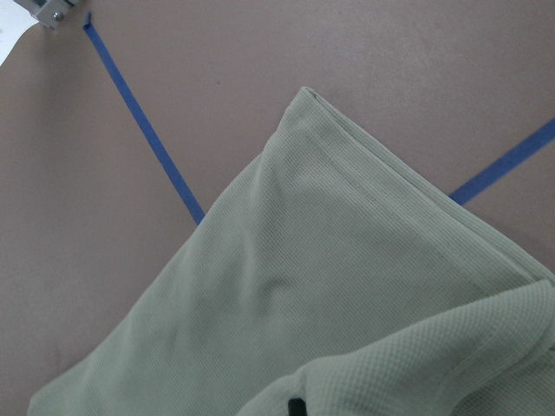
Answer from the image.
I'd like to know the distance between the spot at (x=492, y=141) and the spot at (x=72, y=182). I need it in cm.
34.1 cm or so.
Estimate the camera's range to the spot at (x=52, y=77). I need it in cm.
It's roughly 40.3 cm from the lens.
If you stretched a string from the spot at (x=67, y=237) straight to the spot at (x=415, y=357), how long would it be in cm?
The distance is about 30.7 cm.
